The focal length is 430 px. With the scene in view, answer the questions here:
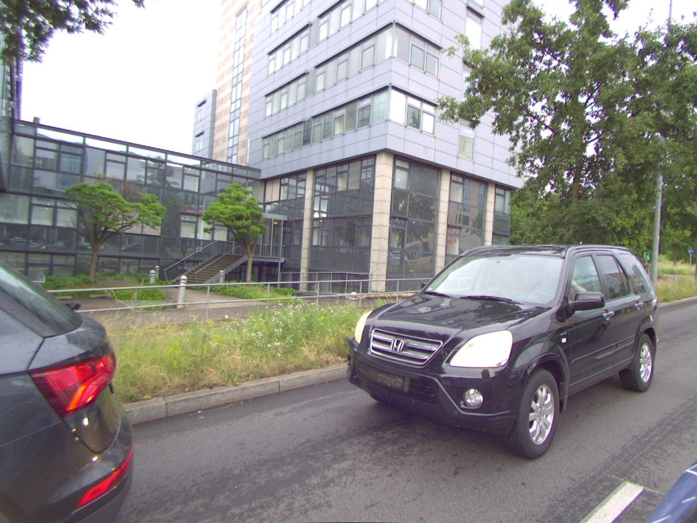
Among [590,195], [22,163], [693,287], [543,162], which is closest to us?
[590,195]

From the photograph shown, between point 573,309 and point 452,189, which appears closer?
point 573,309

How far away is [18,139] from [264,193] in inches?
636

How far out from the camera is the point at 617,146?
11080mm

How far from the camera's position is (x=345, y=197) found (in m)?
26.9

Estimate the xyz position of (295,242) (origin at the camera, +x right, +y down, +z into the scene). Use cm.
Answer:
(-400, -141, 3263)

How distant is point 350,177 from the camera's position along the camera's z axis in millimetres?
28382

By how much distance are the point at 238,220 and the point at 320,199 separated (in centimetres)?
622

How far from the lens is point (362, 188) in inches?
1008

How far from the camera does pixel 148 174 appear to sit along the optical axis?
3576 centimetres

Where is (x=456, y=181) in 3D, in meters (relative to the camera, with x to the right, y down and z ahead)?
(7.08, -5.04, 28.21)

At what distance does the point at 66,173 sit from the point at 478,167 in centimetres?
2634

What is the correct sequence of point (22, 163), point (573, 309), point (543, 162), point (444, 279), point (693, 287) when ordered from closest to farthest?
1. point (573, 309)
2. point (444, 279)
3. point (543, 162)
4. point (693, 287)
5. point (22, 163)

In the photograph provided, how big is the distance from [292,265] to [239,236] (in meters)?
6.06

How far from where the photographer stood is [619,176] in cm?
1316

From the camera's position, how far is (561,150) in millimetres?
12077

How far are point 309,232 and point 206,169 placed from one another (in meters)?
9.72

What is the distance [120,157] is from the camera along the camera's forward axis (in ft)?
101

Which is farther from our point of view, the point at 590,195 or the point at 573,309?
the point at 590,195

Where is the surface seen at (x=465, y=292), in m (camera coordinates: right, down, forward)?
(1.26, 0.32, 4.63)

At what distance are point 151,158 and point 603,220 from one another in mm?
28562

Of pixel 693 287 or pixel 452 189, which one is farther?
pixel 452 189

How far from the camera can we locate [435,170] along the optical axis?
2663 centimetres
